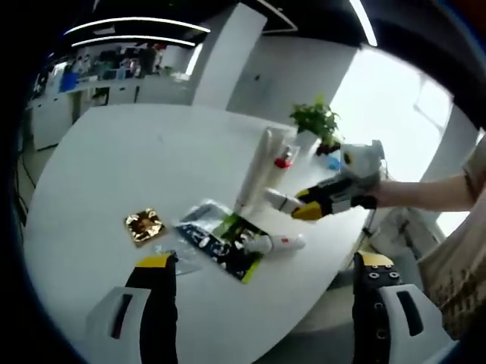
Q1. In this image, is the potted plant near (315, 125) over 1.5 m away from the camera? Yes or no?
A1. no

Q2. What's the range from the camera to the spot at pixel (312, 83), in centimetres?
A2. I'd estimate 214.3 cm.

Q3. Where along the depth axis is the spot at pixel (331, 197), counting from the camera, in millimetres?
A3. Close to 248 mm.

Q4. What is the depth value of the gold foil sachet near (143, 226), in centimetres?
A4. 20.9 cm, roughly.

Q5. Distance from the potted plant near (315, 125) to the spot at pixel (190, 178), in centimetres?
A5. Estimated: 83.5 cm.

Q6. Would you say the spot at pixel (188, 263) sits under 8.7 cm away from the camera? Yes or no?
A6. no

